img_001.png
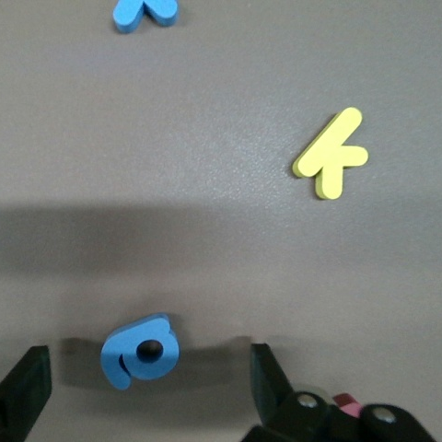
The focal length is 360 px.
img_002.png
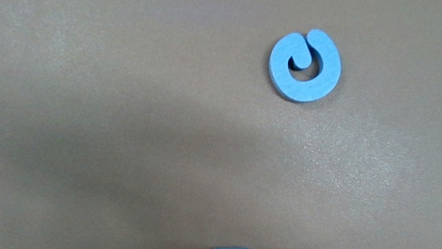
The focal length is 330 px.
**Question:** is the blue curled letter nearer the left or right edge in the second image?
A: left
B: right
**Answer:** B

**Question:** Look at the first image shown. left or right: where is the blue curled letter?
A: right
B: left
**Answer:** B

